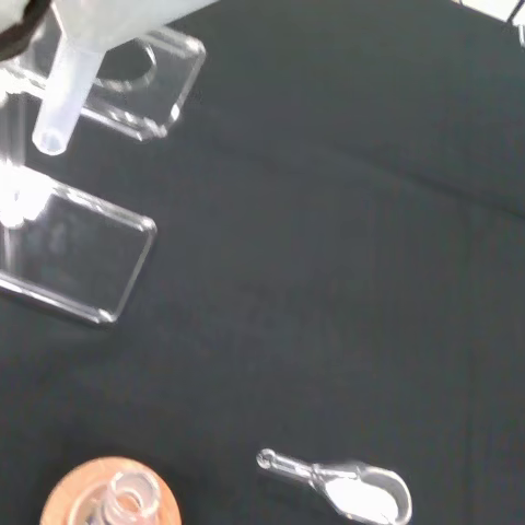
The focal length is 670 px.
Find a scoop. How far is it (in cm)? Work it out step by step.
Location: (370, 494)
Endpoints: (257, 461), (412, 507)
Span in the image = √((412 - 257)² + (507 - 461)²) = 162 px
Real span ≈ 10.8 cm
Depth = focal length · real span / span in the image = 670 · 10.8 / 162 = 44.7 cm
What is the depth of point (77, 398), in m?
0.445
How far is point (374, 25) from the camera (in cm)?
77.2
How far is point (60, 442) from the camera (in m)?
0.427
